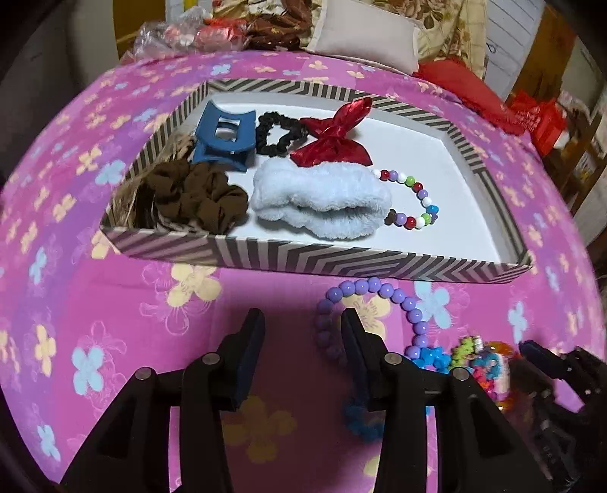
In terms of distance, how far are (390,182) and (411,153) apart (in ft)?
0.238

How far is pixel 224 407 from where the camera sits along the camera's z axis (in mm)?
63

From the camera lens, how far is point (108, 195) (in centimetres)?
15.8

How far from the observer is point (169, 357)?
0.109 metres

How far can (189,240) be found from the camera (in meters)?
0.109

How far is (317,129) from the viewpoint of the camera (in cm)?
20.6

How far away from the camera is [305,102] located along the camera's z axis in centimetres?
24.1

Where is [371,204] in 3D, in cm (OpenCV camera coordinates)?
(4.0, -2.9, 13.1)

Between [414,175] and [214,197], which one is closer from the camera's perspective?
[214,197]

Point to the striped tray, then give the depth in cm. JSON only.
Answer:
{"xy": [303, 262], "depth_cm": 12.6}

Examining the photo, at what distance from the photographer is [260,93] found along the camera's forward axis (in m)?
0.230

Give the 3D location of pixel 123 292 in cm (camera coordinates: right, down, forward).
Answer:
(-12.1, 2.5, 12.2)

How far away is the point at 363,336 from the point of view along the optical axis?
92 mm

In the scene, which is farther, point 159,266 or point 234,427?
point 159,266

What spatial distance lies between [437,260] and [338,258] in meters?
0.059

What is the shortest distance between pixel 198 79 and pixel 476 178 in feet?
1.510

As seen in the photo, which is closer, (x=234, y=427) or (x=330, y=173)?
(x=234, y=427)

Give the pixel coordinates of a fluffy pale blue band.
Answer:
(322, 200)

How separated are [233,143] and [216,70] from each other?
34.5 cm

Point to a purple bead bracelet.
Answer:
[384,290]
